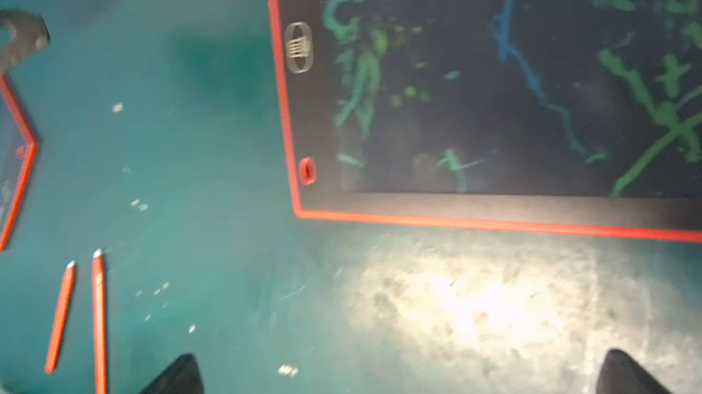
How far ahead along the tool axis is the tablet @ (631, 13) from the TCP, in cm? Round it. 7cm
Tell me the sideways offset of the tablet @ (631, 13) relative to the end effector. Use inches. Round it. right by 3in
